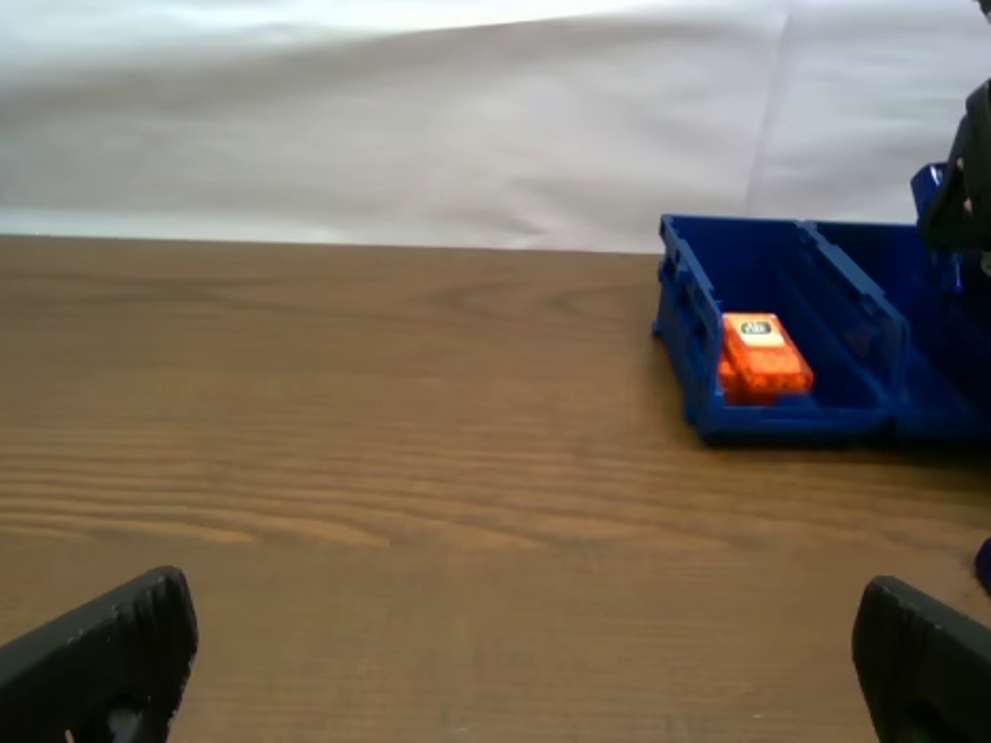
Laterally, the orange pack at pixel (763, 365) lies away from the gripper tips by 12.3 cm to the right.
In camera coordinates, the orange pack at pixel (763, 365) has a depth of 38.1 cm.
